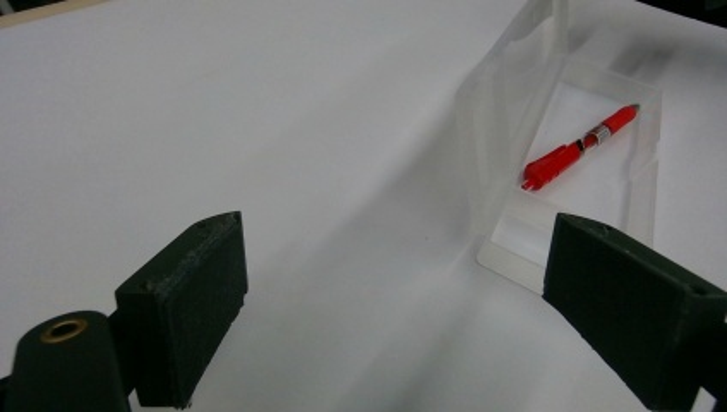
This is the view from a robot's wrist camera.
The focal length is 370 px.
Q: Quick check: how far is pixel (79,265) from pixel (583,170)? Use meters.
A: 0.289 metres.
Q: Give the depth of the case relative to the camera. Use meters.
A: 0.177 metres.
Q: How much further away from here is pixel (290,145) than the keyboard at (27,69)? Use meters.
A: Keyboard not found.
